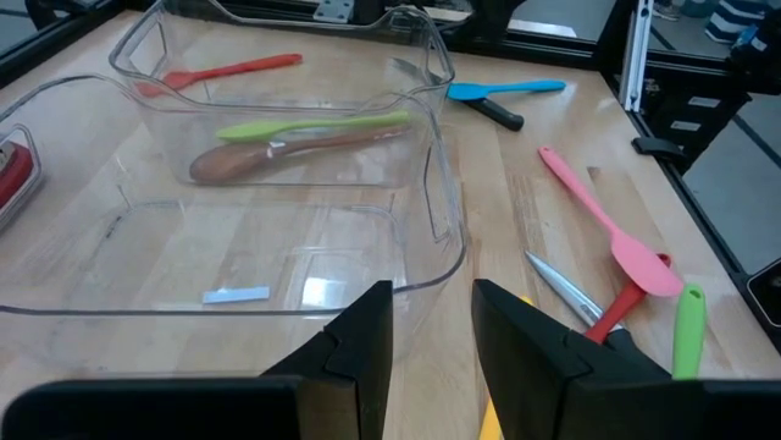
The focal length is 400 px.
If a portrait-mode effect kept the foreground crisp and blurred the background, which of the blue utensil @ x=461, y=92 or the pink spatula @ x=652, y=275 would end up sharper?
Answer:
the pink spatula
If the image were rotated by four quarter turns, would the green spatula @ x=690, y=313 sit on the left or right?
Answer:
right
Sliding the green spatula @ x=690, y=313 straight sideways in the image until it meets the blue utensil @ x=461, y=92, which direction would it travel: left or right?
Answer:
left
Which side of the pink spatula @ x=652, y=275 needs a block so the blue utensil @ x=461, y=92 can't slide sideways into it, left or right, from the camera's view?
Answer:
left
